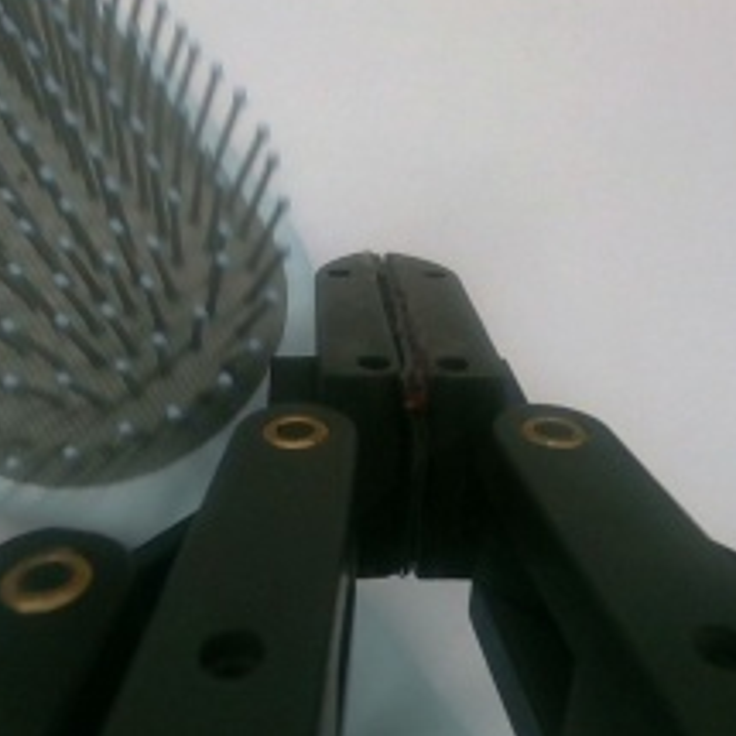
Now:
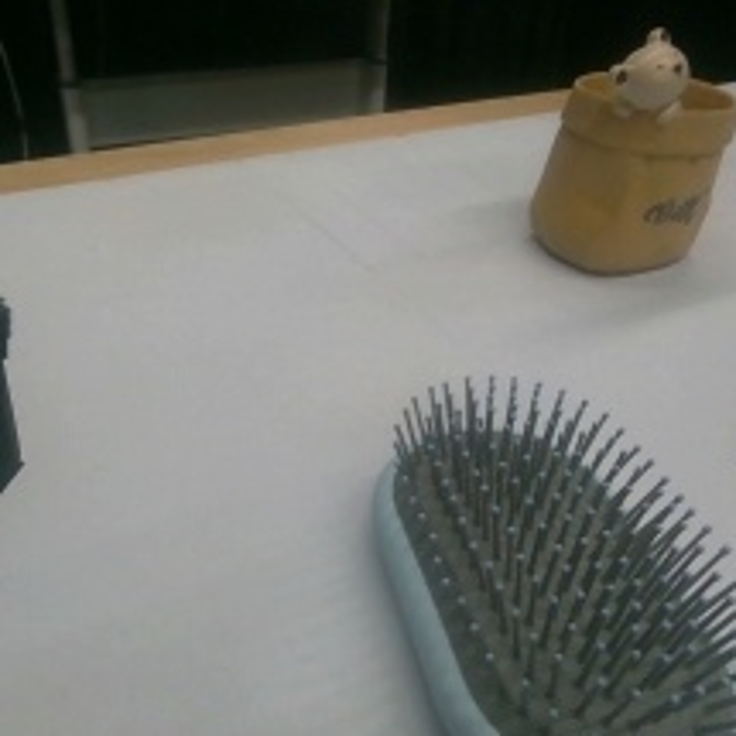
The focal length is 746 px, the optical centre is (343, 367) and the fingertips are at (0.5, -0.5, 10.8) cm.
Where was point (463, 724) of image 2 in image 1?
out of view
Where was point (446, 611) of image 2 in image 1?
out of view
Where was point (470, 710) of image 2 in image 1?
out of view
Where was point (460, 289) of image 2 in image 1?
out of view
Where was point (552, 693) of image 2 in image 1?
[22, 384]
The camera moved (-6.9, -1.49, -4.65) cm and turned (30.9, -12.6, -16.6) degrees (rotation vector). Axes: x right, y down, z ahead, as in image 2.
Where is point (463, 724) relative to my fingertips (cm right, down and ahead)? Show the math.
Same point in image 1: out of view, so can't triangulate
Depth ≈ 15.2 cm
Right of the camera = (x - centre x) × depth / focal length = (463 - 343) × 15.2 / 746 = 2.4 cm
Down from the camera = (y - centre y) × depth / focal length = (724 - 367) × 15.2 / 746 = 7.3 cm
Offset = (right, down, depth) - fingertips = (2.4, 7.3, 15.2) - (0.5, -0.5, 10.8) = (1.9, 7.8, 4.4) cm
Between the fingers? no
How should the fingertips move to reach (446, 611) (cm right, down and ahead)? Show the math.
Same point in image 1: out of view, so can't triangulate
Depth ≈ 17.1 cm
Right of the camera = (x - centre x) × depth / focal length = (446 - 343) × 17.1 / 746 = 2.4 cm
Down from the camera = (y - centre y) × depth / focal length = (611 - 367) × 17.1 / 746 = 5.6 cm
Offset = (right, down, depth) - fingertips = (2.4, 5.6, 17.1) - (0.5, -0.5, 10.8) = (1.9, 6.1, 6.3) cm
Between the fingers? no
